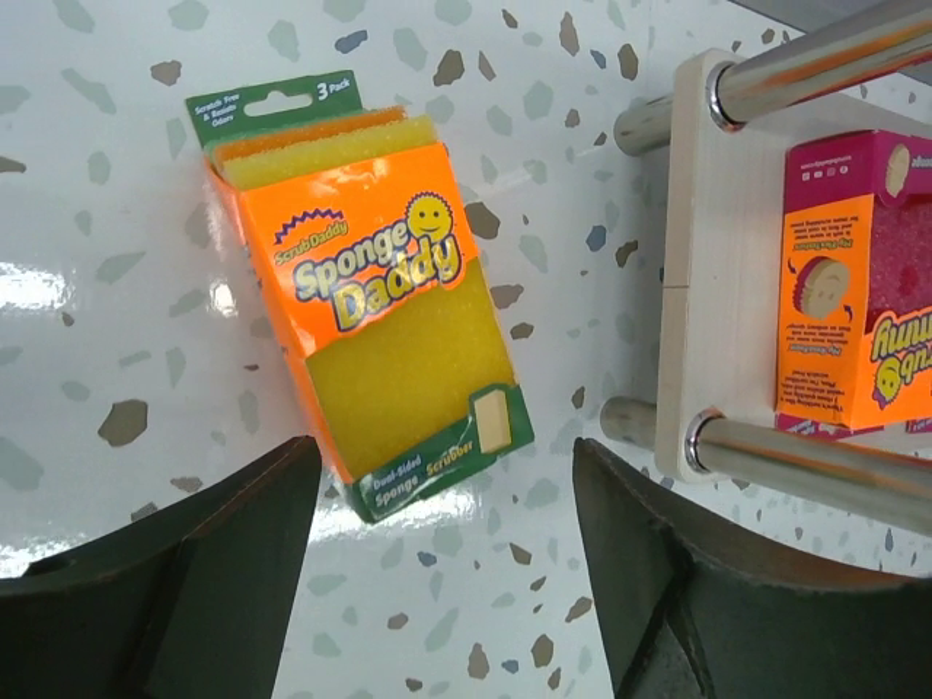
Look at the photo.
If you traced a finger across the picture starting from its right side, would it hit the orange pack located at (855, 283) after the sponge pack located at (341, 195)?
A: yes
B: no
B
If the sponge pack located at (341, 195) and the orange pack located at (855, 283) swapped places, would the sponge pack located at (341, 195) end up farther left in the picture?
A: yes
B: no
B
